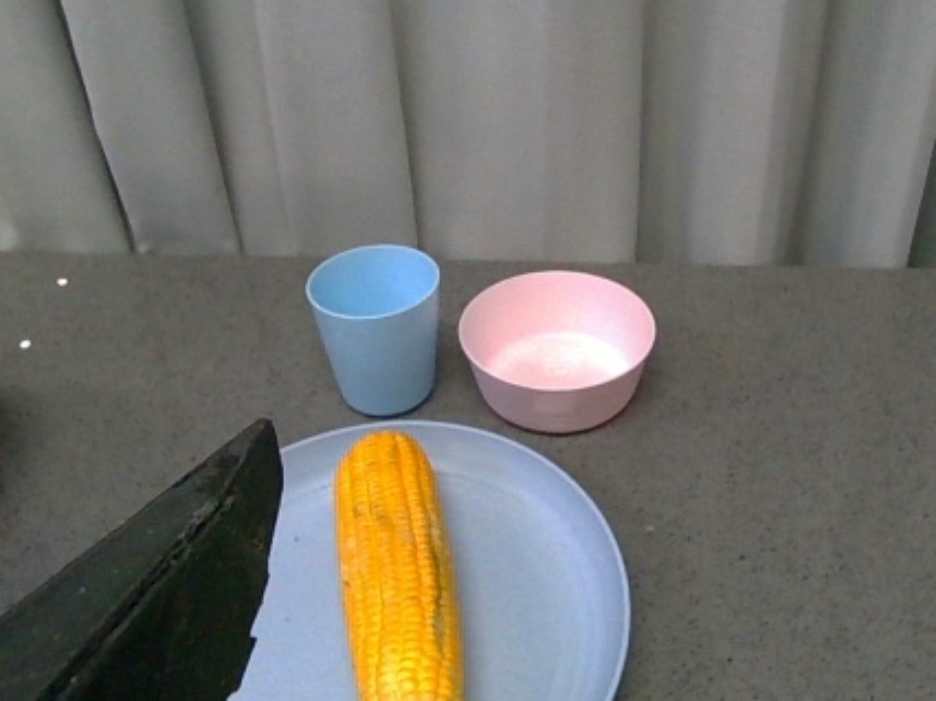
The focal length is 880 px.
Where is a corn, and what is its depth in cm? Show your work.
Location: (396, 552)
Endpoints: (343, 602), (454, 588)
Apparent span = √((454 − 343)² + (602 − 588)²) = 112 px
Real span ≈ 4.8 cm
Distance = focal length × real span / apparent span = 880 × 4.8 / 112 = 37.7 cm
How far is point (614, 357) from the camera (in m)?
0.566
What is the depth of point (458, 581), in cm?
41.9
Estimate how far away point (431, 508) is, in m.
0.416
